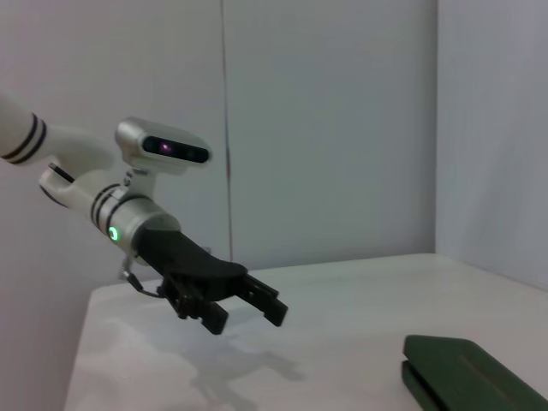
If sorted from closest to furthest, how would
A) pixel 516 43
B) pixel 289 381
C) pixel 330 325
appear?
pixel 289 381
pixel 330 325
pixel 516 43

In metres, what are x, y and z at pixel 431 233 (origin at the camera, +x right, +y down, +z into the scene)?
(0.291, 0.050, 0.995)

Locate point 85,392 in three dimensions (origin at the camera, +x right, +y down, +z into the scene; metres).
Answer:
(-0.171, 0.163, 0.460)

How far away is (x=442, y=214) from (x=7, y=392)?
30.42 inches

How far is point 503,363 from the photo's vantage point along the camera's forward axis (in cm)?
51.5

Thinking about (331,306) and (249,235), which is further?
(249,235)

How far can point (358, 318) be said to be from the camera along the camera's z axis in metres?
0.636

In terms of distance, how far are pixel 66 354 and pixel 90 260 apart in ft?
0.501

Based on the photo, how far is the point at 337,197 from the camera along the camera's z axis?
3.001ft

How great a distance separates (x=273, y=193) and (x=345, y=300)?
246 mm

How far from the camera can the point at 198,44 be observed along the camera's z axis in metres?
0.781

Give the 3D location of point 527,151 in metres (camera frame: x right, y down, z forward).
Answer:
(0.350, -0.078, 0.739)

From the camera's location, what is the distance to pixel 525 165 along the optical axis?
2.445ft

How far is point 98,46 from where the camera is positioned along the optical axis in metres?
0.739

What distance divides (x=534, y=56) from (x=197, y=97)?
0.483 meters

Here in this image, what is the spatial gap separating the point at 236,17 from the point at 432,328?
1.730ft

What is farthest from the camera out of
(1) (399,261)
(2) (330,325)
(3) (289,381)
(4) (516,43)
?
(1) (399,261)

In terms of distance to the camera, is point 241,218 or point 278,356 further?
point 241,218

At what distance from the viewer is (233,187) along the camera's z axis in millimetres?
844

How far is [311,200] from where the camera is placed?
2.946 ft

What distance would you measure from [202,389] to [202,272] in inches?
4.58

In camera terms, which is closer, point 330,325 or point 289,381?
point 289,381

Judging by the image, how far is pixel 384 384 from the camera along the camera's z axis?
1.547 feet
